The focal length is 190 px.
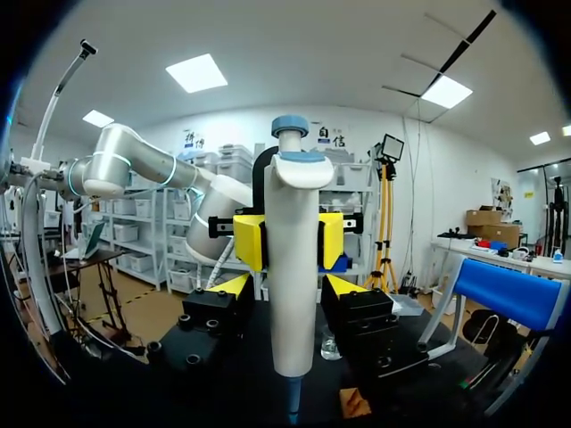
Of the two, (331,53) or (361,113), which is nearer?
(331,53)

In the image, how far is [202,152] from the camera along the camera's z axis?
244.6cm

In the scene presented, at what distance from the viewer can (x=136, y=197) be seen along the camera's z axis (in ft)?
8.07

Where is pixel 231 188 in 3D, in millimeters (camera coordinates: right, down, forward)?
(-106, -36, 333)

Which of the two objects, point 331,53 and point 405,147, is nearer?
point 331,53

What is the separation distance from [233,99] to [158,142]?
5.079 feet

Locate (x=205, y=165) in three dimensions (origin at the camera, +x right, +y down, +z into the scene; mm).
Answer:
(-916, -471, 1885)

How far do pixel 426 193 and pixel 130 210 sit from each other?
442.7cm

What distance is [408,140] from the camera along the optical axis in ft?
7.43

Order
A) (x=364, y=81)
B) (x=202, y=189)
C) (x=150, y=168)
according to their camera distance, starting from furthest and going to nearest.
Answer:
1. (x=364, y=81)
2. (x=202, y=189)
3. (x=150, y=168)

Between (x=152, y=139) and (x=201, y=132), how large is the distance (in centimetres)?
110.8

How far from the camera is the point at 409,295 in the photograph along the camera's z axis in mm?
1972

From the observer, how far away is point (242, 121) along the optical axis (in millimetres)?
2432

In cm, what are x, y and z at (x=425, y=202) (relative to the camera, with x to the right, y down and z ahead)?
(197.5, -8.0, 222.1)

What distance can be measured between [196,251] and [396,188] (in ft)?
8.36

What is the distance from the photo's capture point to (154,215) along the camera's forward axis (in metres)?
1.91

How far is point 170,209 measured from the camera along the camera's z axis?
216.7 centimetres

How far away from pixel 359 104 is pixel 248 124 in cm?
159.3

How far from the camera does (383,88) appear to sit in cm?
176.5

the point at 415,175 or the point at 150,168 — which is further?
the point at 415,175

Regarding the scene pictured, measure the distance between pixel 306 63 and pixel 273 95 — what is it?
0.75 meters

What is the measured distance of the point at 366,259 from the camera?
2065mm

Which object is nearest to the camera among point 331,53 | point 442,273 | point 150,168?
point 150,168
